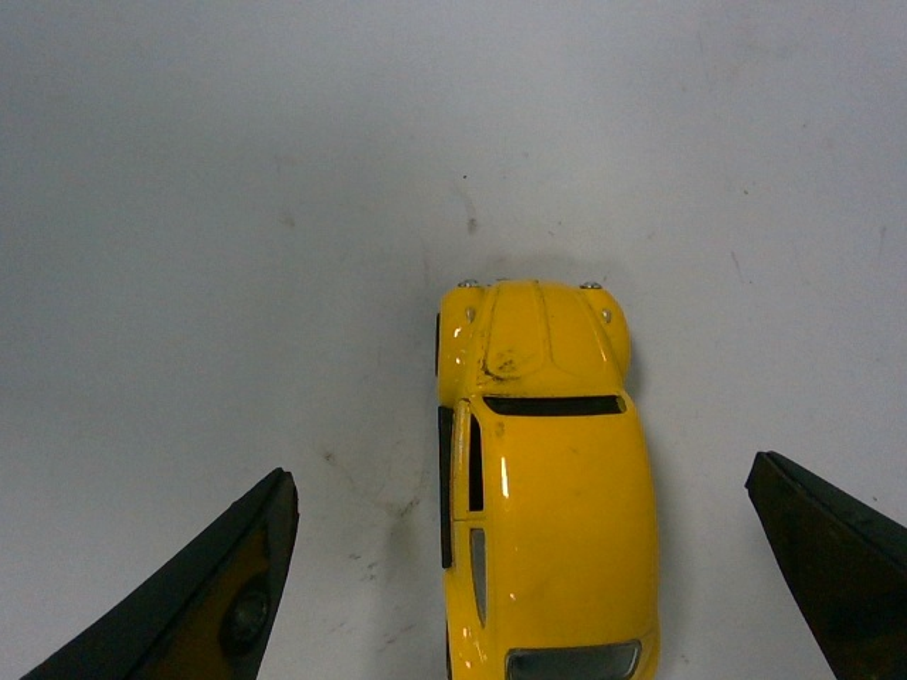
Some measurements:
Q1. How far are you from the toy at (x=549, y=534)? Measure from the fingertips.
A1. Distance is 14 mm.

